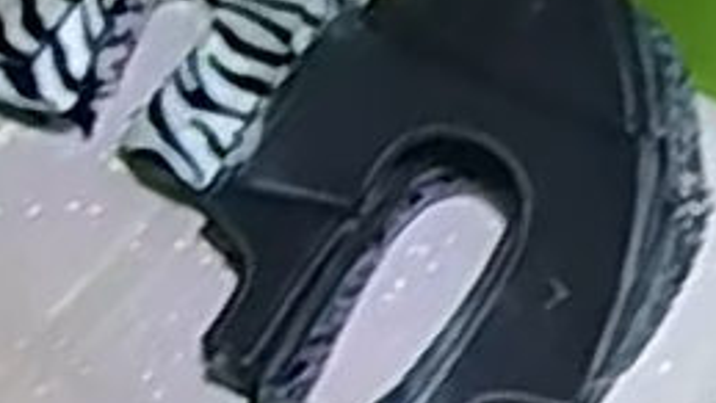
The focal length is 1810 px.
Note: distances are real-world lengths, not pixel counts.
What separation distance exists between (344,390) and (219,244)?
103 millimetres

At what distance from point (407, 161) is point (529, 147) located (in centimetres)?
5.7

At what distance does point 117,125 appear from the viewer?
35.10 inches

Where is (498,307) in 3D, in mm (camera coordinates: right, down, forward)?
(61, 46, 787)

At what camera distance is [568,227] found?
78.5cm

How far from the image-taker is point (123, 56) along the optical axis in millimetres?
902

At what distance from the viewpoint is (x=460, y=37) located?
2.692 feet

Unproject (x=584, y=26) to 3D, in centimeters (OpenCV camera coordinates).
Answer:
(10.2, -7.9, 80.5)

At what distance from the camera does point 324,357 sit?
810 mm

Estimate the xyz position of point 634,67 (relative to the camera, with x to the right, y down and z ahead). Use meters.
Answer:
(0.120, -0.058, 0.776)

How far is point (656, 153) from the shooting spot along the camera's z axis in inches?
30.81

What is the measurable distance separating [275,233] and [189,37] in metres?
0.12

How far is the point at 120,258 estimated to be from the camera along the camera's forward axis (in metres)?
0.86

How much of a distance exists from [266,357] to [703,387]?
0.627 feet

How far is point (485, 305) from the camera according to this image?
789 mm

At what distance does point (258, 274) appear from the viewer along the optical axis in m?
0.82
